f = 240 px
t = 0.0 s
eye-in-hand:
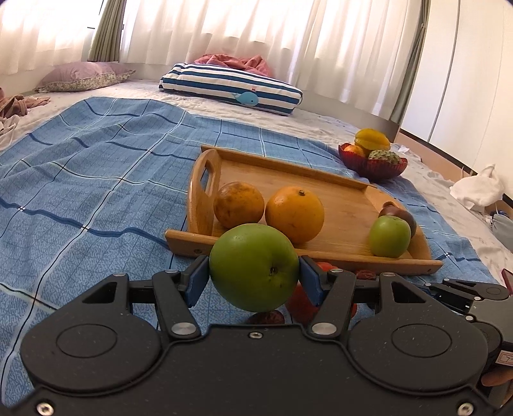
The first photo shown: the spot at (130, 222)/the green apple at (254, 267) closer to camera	the green apple at (254, 267)
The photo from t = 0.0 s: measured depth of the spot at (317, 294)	9.9 centimeters
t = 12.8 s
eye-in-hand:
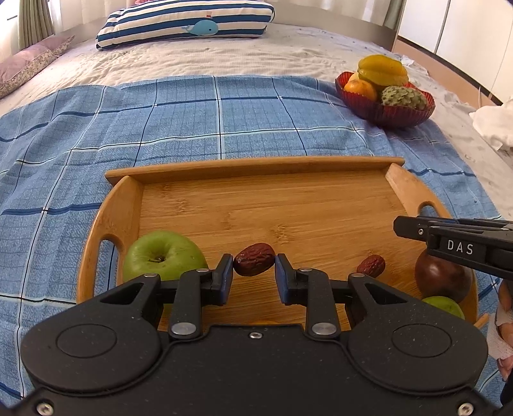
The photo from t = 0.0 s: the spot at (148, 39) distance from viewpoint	128.1 centimeters
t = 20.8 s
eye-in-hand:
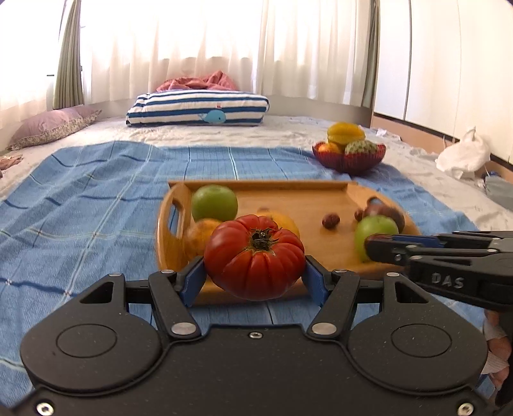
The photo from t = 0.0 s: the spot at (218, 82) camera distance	103.8 centimeters
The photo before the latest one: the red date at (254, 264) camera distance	15.1 centimeters
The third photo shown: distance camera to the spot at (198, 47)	136.6 centimeters
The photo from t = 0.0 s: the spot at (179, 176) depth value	33.9 centimeters
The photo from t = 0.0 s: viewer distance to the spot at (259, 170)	42.4 centimeters
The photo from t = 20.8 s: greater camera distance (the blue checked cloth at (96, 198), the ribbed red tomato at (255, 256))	the blue checked cloth
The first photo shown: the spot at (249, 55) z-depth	145.1 centimeters
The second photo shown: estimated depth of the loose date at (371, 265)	18.1 centimeters
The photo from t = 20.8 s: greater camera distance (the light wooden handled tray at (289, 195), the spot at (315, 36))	the spot at (315, 36)
